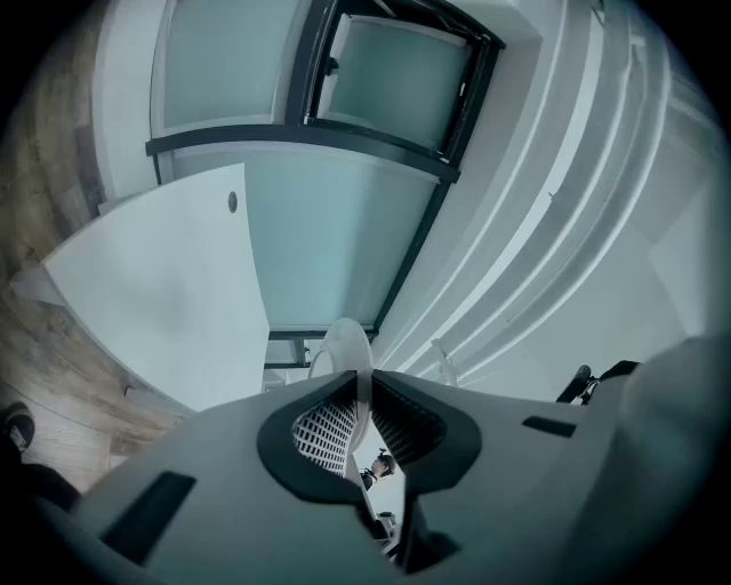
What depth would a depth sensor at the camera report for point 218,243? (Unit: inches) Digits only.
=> 14.9
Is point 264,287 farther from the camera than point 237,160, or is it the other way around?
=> point 264,287
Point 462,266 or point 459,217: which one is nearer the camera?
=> point 459,217
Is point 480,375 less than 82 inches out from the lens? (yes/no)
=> yes
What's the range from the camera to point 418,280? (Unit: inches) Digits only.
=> 47.3
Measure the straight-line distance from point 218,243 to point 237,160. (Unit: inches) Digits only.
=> 23.8
